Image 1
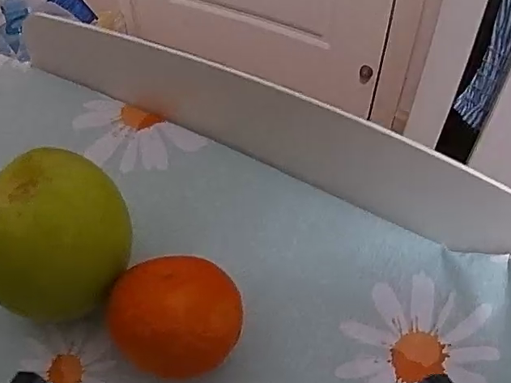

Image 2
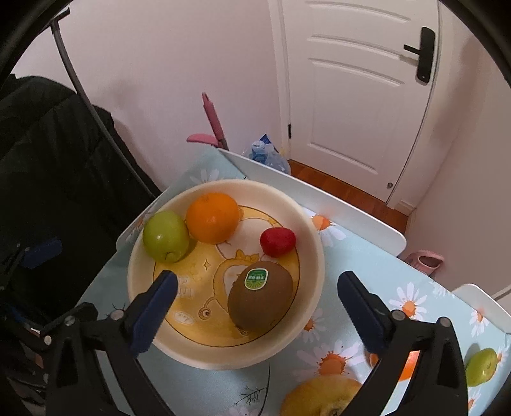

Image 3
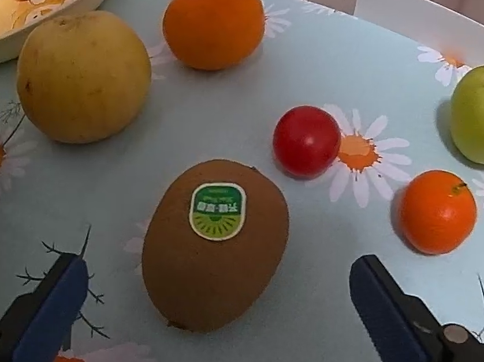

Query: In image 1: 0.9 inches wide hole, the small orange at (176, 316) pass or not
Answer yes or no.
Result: No
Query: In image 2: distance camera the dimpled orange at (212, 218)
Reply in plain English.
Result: The dimpled orange at (212, 218) appears at a camera distance of 7.3 inches.
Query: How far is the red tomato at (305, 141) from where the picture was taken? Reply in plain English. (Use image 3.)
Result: Measured from the camera, the red tomato at (305, 141) is 5.8 inches away.
